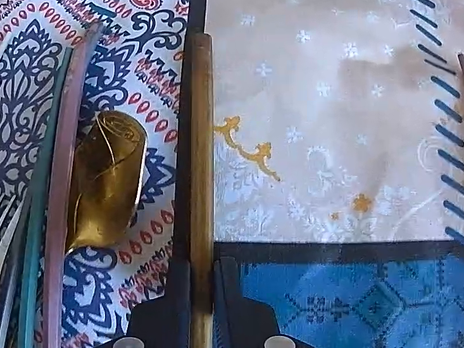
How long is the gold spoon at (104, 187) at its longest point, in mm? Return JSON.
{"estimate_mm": 48}
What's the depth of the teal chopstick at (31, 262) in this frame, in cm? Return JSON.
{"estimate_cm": 12.5}
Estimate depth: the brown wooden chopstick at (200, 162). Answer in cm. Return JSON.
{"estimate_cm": 12.9}
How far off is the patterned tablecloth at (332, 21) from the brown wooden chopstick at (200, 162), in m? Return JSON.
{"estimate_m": 0.083}
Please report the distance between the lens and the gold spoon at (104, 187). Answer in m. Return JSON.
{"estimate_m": 0.129}
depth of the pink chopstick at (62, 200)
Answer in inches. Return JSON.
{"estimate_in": 5.1}
